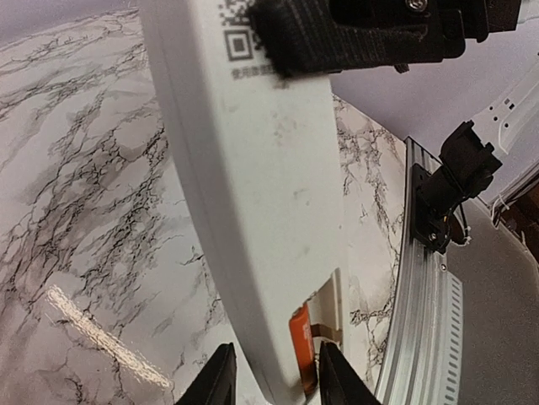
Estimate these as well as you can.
### In the end effector's frame, what displacement reaches the orange battery at (x=302, y=346)? A rough figure will do.
right 1 cm / up 2 cm / back 1 cm

### How far must I push the gripper forward so the fingertips line up with the aluminium rail at (x=421, y=321)? A rough figure will do.
14 cm

### Where is the aluminium rail at (x=421, y=321) left-right relative to the gripper fingers, and how far? A rough figure will do.
right 17 cm

